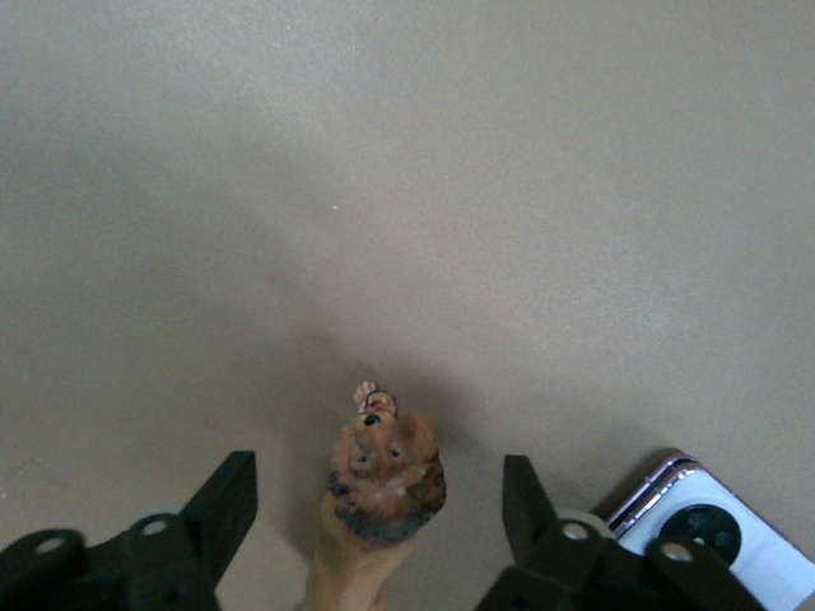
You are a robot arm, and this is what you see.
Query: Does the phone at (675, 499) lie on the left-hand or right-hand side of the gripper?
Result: I'd say right.
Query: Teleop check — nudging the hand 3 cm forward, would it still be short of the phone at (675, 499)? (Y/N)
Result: N
